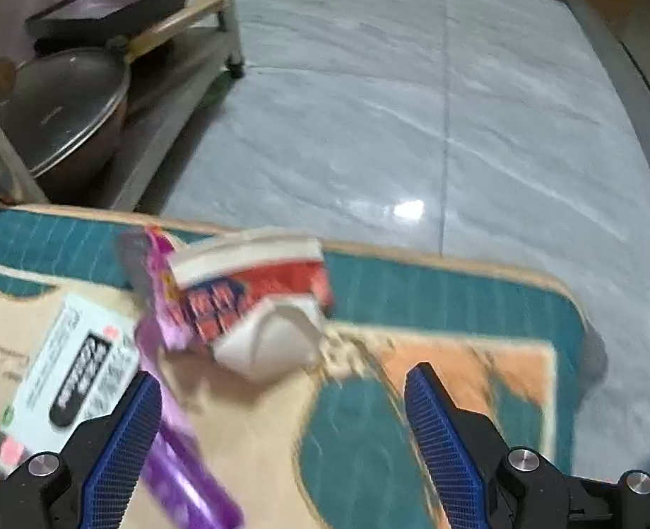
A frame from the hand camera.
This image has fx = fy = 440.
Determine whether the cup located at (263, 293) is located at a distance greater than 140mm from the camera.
Yes
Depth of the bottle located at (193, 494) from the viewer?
Roughly 183mm from the viewpoint.
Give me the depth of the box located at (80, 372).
The camera is 224mm from the box located at (80, 372).
